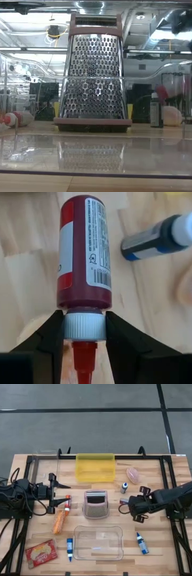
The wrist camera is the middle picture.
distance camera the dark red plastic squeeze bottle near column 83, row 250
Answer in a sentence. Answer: Measured from the camera, the dark red plastic squeeze bottle near column 83, row 250 is 10.3 cm away.
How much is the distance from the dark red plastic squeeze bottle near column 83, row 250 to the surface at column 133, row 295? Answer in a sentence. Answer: As the crow flies, the dark red plastic squeeze bottle near column 83, row 250 to the surface at column 133, row 295 is 16.4 cm.
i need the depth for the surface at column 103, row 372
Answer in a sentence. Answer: The surface at column 103, row 372 lies at roughly 23.5 cm from the camera.
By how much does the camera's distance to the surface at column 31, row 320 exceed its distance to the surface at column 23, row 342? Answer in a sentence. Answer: From the viewpoint, the surface at column 31, row 320 is farther than the surface at column 23, row 342 by approximately 13.4 cm.
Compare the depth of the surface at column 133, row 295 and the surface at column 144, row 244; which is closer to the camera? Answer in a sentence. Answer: Comparing the surface at column 133, row 295 with the surface at column 144, row 244, the nearer to the camera is the surface at column 144, row 244.
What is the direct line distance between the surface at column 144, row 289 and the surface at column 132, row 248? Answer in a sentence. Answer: The segment joining the surface at column 144, row 289 and the surface at column 132, row 248 has a length of 6.8 cm.
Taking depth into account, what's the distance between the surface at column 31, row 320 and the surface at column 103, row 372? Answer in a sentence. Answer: The surface at column 31, row 320 and the surface at column 103, row 372 sit about 11.9 cm from each other.
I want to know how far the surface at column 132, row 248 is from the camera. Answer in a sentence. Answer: The camera sees the surface at column 132, row 248 at a depth of 22.2 cm.
